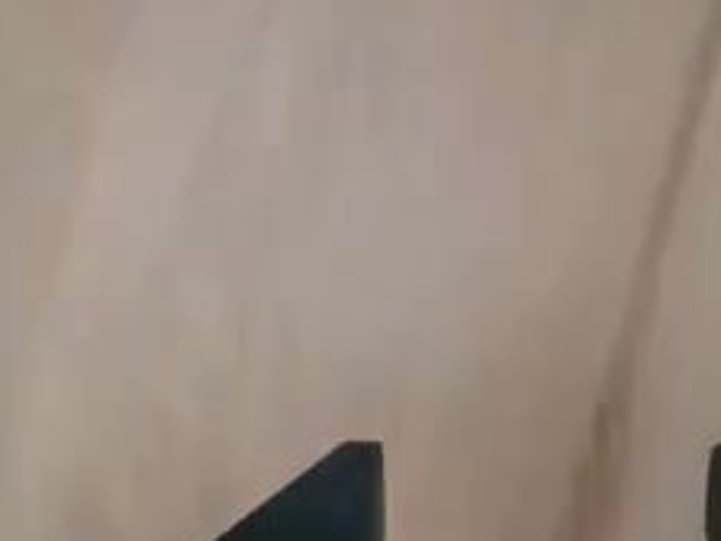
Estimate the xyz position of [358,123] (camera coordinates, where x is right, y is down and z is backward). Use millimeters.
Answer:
(0, -36, -262)

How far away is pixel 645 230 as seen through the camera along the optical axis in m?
0.249

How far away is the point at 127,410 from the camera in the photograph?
0.267 meters

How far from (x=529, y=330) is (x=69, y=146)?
12.5 centimetres

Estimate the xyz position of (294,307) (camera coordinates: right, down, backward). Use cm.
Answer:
(-1.6, 0.9, -26.2)

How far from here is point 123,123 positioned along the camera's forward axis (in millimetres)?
271

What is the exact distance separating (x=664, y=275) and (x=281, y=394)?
9.8 centimetres

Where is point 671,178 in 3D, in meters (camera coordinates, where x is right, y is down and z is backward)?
(0.075, -0.022, -0.249)

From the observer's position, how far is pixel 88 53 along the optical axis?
10.77 inches

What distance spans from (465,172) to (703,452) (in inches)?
3.51

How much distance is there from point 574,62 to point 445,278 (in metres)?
0.061

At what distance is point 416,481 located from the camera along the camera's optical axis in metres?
0.254

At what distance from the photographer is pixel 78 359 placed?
26.9 cm

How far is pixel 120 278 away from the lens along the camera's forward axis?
0.269m

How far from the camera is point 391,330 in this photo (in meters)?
0.257

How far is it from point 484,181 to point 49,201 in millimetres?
110

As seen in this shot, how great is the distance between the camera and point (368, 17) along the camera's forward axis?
0.263 meters

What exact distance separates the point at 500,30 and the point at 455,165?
0.115 feet
